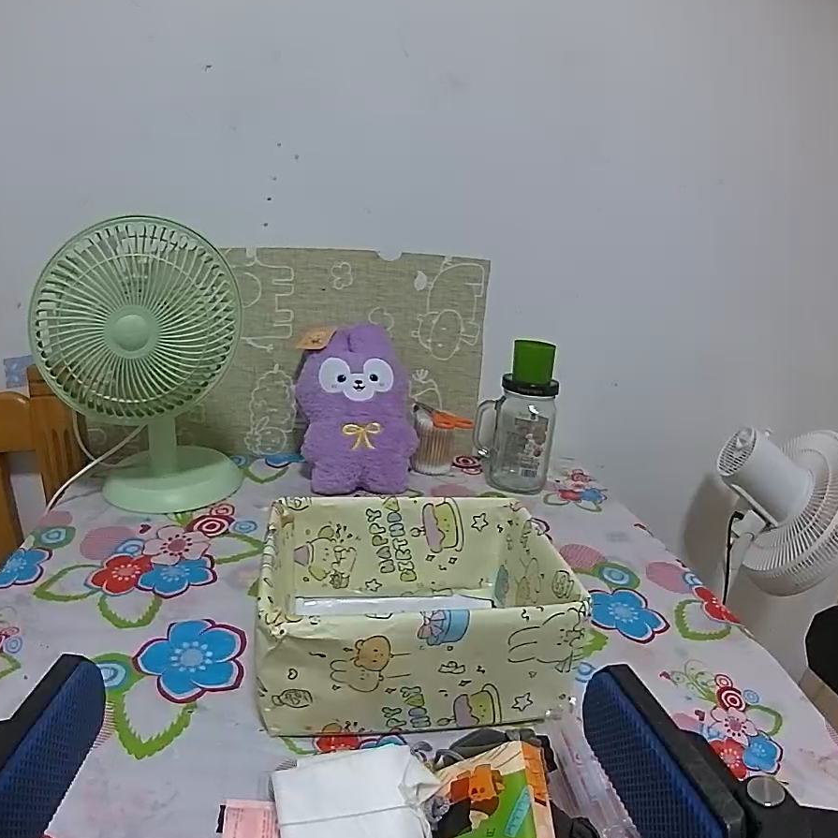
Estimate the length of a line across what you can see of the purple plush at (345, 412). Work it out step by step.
Actual size ≈ 13.4 cm
Opposite edges: (304, 417), (412, 405)
Size in the image = √((412 - 304)² + (417 - 405)²) = 109 px
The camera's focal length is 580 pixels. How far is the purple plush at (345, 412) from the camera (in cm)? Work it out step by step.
Distance = focal length · actual size / size in the image = 580 · 13.4 / 109 = 71.3 cm
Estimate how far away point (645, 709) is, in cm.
8.6
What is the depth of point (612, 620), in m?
0.457
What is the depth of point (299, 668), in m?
0.313
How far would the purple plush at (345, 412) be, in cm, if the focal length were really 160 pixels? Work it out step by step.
Distance = focal length · actual size / size in the image = 160 · 13.4 / 109 = 19.7 cm
